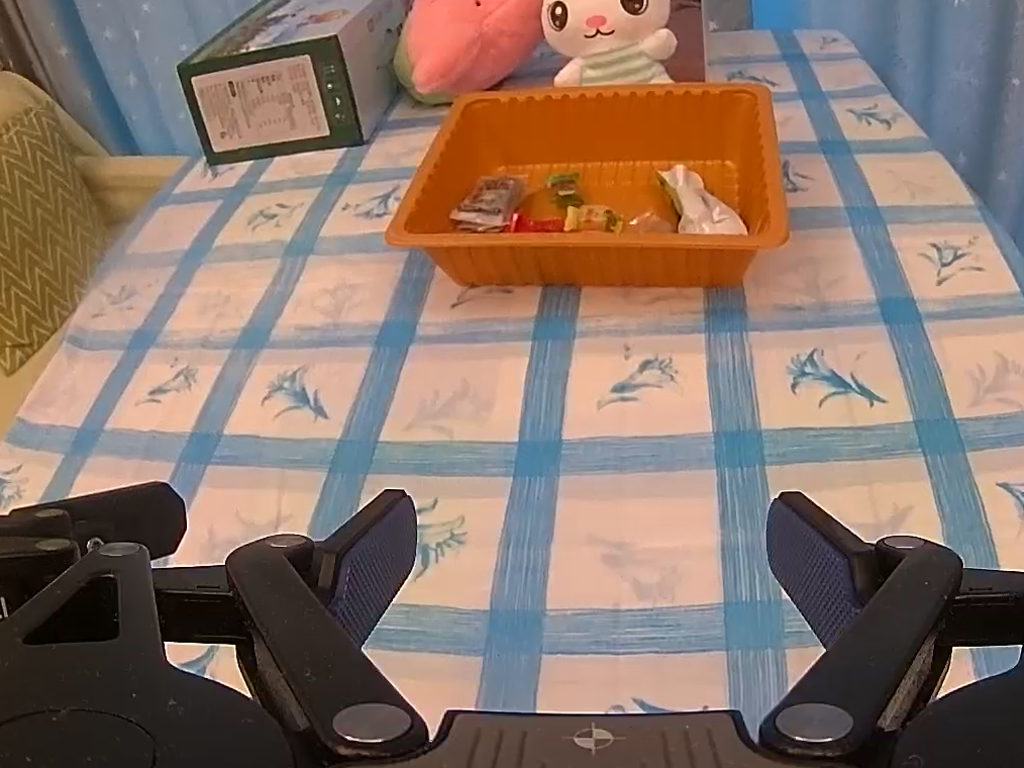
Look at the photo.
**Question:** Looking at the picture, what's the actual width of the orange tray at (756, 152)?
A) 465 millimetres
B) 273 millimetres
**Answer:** B

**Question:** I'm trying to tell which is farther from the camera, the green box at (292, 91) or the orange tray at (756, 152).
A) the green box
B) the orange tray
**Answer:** A

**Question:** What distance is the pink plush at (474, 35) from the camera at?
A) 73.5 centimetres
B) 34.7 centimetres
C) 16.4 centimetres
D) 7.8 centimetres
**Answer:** A

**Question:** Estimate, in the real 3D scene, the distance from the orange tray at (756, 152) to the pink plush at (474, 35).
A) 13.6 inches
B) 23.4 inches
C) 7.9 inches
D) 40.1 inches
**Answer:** A

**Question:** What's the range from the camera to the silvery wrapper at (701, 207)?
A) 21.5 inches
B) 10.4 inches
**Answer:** A

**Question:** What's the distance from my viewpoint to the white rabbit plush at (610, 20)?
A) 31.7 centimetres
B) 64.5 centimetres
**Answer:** B

